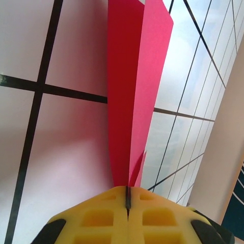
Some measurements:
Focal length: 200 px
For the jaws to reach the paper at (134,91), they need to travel 3 mm to the right, 38 mm up and 40 mm forward.
